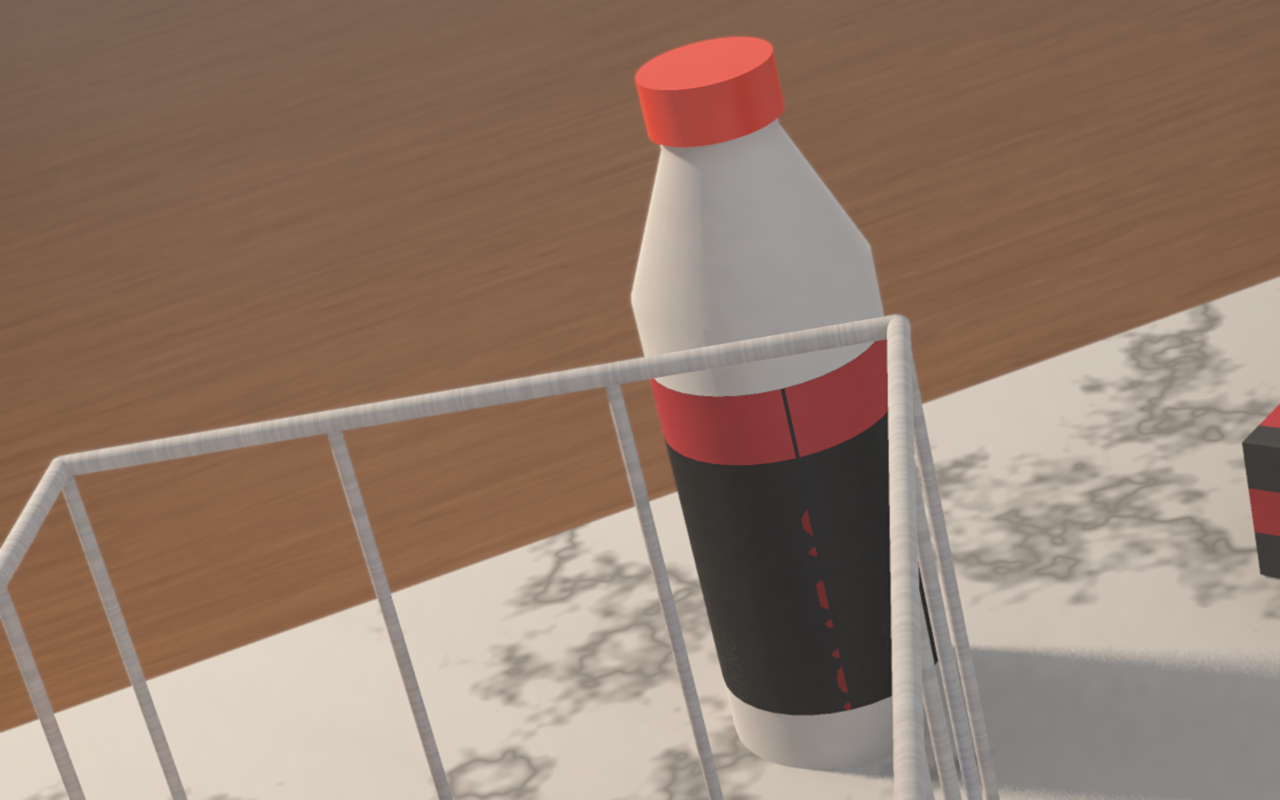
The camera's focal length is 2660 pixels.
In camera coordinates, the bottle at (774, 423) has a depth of 0.57 metres.
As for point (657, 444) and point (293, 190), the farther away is point (293, 190).
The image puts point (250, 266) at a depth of 2.89 metres.
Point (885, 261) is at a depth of 2.52 metres.
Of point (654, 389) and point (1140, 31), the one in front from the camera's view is point (654, 389).
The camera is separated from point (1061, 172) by 2.62 metres.
